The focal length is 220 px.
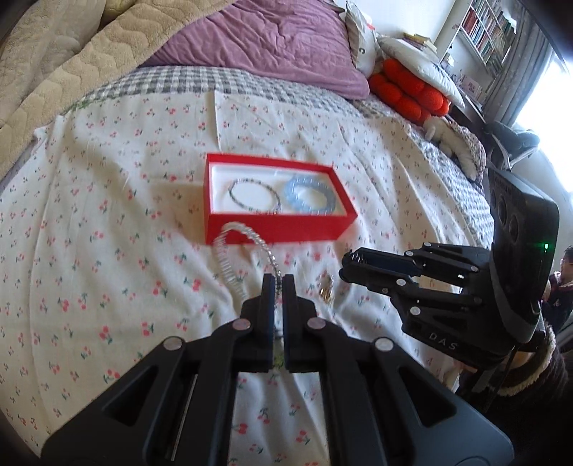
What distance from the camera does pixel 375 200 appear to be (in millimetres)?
372

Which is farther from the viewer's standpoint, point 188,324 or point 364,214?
point 364,214

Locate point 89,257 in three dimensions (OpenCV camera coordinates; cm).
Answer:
(-20.0, 3.4, 17.0)

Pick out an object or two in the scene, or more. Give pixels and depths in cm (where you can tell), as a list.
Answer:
- red box (272, 229): 23.6 cm
- clear-beaded bracelet (229, 257)
- thin dark bead bracelet (252, 195)
- cherry-print bedspread (107, 251): 18.2 cm

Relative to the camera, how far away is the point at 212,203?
21.8cm

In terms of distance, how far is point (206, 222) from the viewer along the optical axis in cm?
21.6

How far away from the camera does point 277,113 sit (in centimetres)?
40.0

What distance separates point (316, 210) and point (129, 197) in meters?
0.224

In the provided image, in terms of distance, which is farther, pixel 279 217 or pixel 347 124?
pixel 347 124

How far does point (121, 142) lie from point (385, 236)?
17.51 inches

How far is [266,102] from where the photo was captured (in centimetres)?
39.5

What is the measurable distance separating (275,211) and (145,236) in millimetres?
144

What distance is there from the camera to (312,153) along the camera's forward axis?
14.70 inches

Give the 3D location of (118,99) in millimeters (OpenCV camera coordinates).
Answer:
(-284, -225, 267)

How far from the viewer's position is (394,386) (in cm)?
4.4

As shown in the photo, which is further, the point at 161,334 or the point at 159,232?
the point at 159,232

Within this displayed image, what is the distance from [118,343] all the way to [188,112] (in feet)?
1.145

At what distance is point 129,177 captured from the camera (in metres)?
0.220
